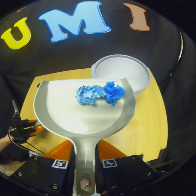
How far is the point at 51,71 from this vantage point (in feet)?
2.13

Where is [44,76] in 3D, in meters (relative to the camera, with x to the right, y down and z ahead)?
(-0.449, -0.222, 0.655)

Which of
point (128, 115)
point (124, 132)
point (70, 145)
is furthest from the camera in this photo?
point (124, 132)

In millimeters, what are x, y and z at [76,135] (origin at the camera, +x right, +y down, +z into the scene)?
(-32, 67, 127)

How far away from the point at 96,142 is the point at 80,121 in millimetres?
58

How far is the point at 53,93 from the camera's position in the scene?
0.17 meters

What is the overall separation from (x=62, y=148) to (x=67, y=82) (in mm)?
148

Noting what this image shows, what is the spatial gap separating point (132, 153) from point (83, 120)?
1.202 ft

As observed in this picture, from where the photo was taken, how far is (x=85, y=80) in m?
0.19

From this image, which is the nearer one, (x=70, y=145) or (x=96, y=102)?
(x=70, y=145)

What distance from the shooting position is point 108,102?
0.17 metres

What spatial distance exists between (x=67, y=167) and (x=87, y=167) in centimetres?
3.6

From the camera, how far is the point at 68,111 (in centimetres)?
16.0

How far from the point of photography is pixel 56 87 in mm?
179

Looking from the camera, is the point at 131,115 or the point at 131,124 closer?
the point at 131,115

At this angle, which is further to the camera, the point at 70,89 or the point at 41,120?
the point at 70,89

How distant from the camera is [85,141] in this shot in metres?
0.11

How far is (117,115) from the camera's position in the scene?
0.536 feet

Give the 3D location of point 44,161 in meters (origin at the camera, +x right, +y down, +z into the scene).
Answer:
(-0.048, 0.069, 0.053)

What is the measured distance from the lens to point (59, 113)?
15.5cm

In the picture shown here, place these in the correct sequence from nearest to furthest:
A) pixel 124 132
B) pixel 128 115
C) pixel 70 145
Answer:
pixel 70 145 < pixel 128 115 < pixel 124 132

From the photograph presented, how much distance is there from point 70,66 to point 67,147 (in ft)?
2.13
